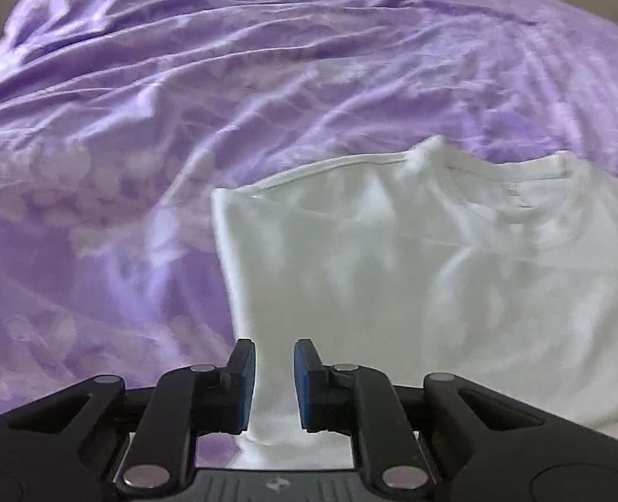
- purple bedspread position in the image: (x=98, y=158)
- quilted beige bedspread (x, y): not in this picture
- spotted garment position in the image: no spotted garment visible
